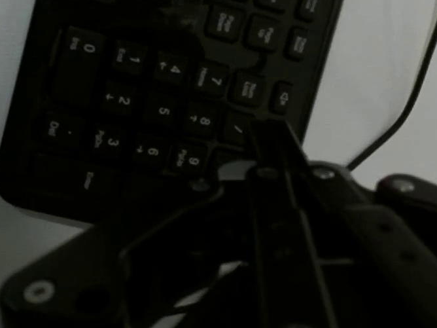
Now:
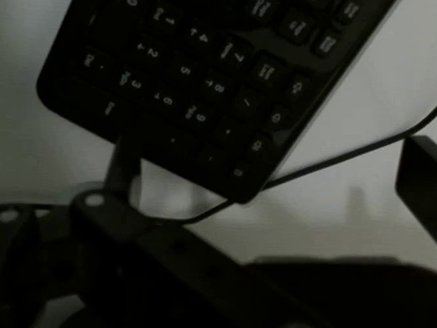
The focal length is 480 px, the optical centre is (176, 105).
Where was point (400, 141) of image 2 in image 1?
[388, 141]
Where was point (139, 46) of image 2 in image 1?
[108, 96]
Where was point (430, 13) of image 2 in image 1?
[375, 2]
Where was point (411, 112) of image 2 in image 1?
[391, 101]
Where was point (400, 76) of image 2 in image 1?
[369, 71]
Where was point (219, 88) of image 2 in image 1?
[205, 120]
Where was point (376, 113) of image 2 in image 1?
[360, 114]
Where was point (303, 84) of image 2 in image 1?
[289, 93]
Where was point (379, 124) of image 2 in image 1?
[366, 125]
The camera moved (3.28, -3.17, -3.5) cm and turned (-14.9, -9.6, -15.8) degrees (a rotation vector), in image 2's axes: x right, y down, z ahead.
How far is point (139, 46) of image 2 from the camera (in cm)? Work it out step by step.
Same point in image 1: (108, 96)
Lens distortion: small
Without the rotation = (108, 96) rotated by (14.9, 9.6, 15.8) degrees = (210, -38)
Parallax in y = -38 - 46 = -84 px
Pixels from centre = -38 - 105 = -143 px
Depth = (focal length * move down - pixels from centre * move ahead) / parallax = (480 * (-3.17) - (-143) * (-3.5)) / (-84) = (-1521.6 - 500.5) / (-84) = -2022.1 / (-84) = 24.1 cm
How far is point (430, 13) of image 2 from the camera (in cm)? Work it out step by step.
Same point in image 1: (375, 2)
Lens distortion: small
Without the rotation = (375, 2) rotated by (14.9, 9.6, 15.8) degrees = (544, -72)
Parallax in x = 544 - 430 = 114 px
Pixels from centre = 544 - 176 = 368 px
Depth = (focal length * move right - pixels from centre * move ahead) / parallax = (480 * 3.28 - 368 * (-3.5)) / 114 = (1574.4 - (-1288)) / 114 = 2862.4 / 114 = 25.1 cm
